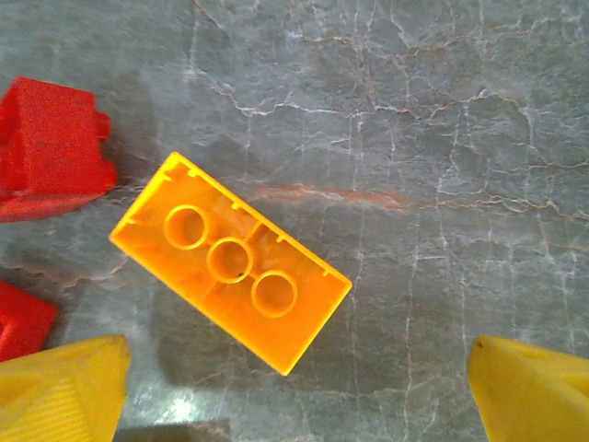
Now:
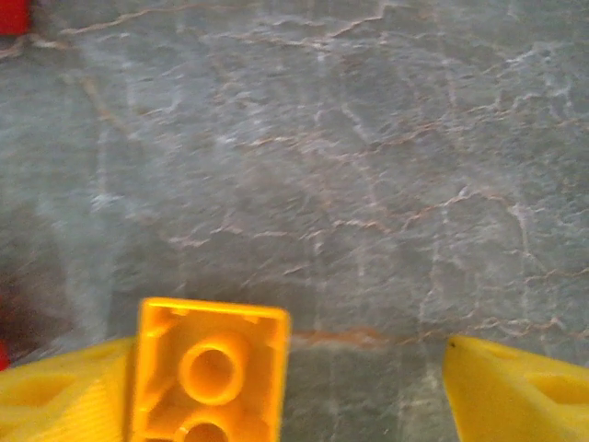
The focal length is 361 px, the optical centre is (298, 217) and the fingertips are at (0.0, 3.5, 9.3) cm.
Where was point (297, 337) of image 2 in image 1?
[336, 195]
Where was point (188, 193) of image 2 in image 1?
[260, 74]
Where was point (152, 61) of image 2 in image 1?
out of view
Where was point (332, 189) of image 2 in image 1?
[375, 80]
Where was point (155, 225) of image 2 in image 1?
[231, 96]
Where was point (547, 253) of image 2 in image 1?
[548, 148]
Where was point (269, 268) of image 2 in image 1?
[319, 137]
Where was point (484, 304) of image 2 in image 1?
[492, 183]
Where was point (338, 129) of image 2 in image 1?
[385, 34]
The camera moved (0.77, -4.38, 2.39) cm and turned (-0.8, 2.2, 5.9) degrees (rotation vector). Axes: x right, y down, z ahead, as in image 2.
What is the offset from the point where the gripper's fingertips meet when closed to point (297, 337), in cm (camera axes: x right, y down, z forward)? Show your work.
Same point in image 1: (336, 195)
Lens distortion: small
With the camera's turn undone = (336, 195) rotated by (0.8, -2.2, -5.9) degrees = (319, 187)
Disparity in y = 187 - 337 = -150 px
Pixels from centre = 187 - 217 = -30 px
Depth = (focal length * move down - pixels from centre * move ahead) / disparity = (361 * (-4.38) - (-30) * 2.39) / (-150) = (-1581.18 - (-71.7)) / (-150) = -1509.48 / (-150) = 10.1 cm
Right of the camera = (x - centre x) * depth / focal length = (297 - 298) * 10.1 / 361 = 0.0 cm
Down from the camera = (y - centre y) * depth / focal length = (337 - 217) * 10.1 / 361 = 3.4 cm
Offset = (right, down, depth) - fingertips = (0.0, 3.4, 10.1) - (0.0, 3.5, 9.3) = (0.0, -0.1, 0.8) cm
Is that point where the fingertips would close? maybe
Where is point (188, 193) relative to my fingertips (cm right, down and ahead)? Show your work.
Same point in image 1: (260, 74)
Lens distortion: small
With the camera's turn undone = (260, 74) rotated by (0.8, -2.2, -5.9) degrees = (231, 73)
Disparity in y = 73 - 193 = -120 px
Pixels from centre = 73 - 217 = -144 px
Depth = (focal length * move down - pixels from centre * move ahead) / disparity = (361 * (-4.38) - (-144) * 2.39) / (-120) = (-1581.18 - (-344.16)) / (-120) = -1237.02 / (-120) = 10.3 cm
Right of the camera = (x - centre x) * depth / focal length = (188 - 298) * 10.3 / 361 = -3.1 cm
Down from the camera = (y - centre y) * depth / focal length = (193 - 217) * 10.3 / 361 = -0.7 cm
Offset = (right, down, depth) - fingertips = (-3.1, -0.7, 10.3) - (0.0, 3.5, 9.3) = (-3.1, -4.2, 1.0) cm
Is that point where the fingertips would close? no
